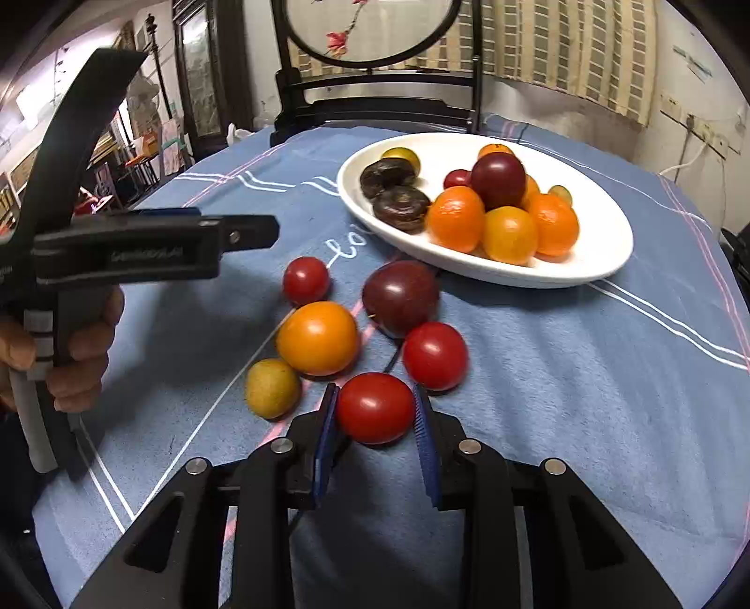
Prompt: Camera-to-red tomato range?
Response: 4.1 in.

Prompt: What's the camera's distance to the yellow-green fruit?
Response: 4.6 in.

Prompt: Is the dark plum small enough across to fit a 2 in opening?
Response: Yes.

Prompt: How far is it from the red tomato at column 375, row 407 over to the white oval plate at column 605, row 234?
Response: 8.9 in.

